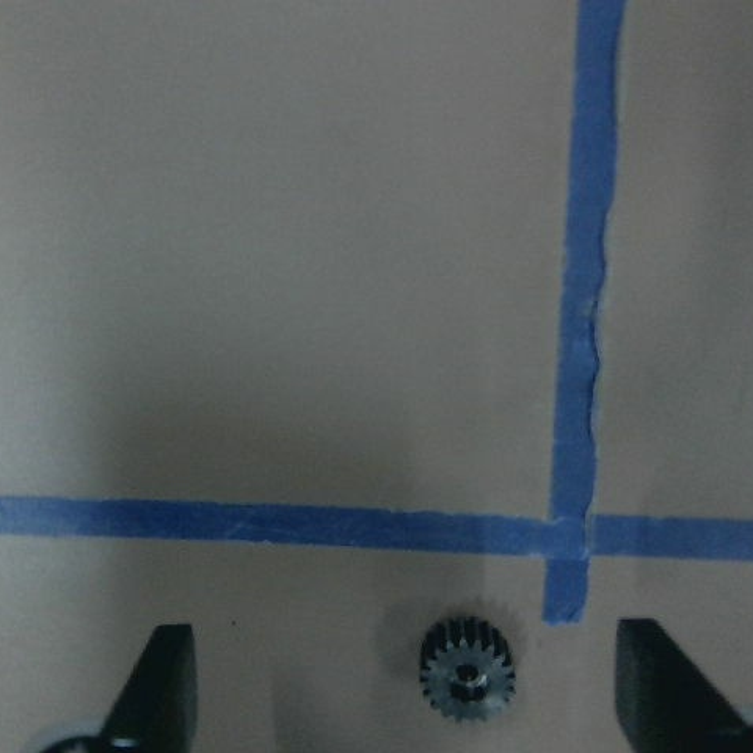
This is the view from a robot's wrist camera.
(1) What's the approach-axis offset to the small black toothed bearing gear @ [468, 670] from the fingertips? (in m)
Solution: 0.007
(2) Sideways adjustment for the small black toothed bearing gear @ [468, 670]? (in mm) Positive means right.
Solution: +16
